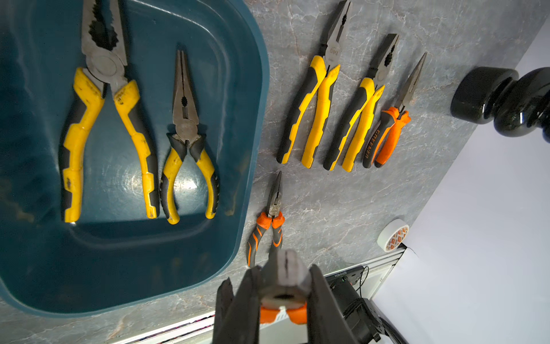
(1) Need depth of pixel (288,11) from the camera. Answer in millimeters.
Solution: 184
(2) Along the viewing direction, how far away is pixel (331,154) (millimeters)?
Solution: 283
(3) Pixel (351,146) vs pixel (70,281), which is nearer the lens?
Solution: pixel (70,281)
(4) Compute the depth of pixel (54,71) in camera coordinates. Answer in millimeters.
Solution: 135
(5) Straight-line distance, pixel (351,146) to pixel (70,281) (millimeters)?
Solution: 342
